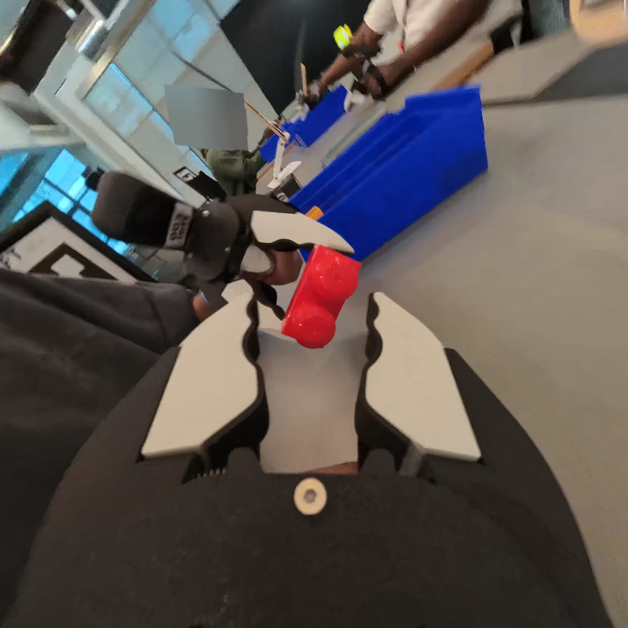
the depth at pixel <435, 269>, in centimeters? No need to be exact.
31 cm
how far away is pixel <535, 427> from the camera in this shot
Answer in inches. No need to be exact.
7 in
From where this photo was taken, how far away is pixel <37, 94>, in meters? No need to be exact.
3.30 m
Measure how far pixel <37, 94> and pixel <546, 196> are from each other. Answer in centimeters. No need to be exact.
545 cm
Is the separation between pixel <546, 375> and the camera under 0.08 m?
No
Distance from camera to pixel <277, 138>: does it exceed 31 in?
Yes
